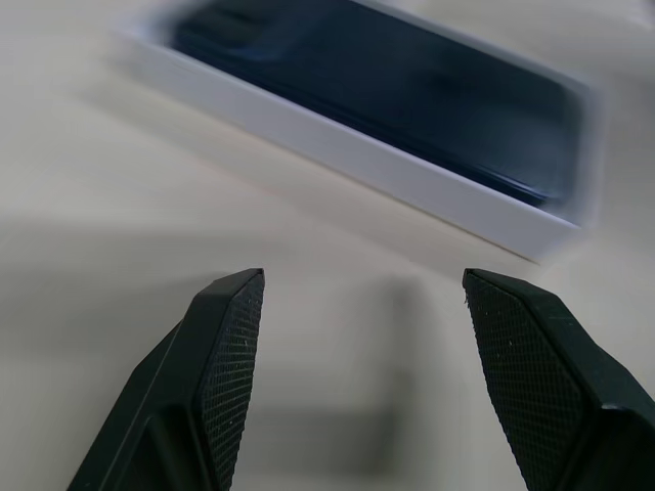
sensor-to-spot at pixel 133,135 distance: 13.7 cm.
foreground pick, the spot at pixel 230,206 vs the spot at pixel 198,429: The spot at pixel 198,429.
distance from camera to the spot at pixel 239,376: 7.7 cm.
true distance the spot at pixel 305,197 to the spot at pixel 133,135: 6.3 cm.
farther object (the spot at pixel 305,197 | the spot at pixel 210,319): The spot at pixel 305,197.
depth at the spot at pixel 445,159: 13.7 cm.
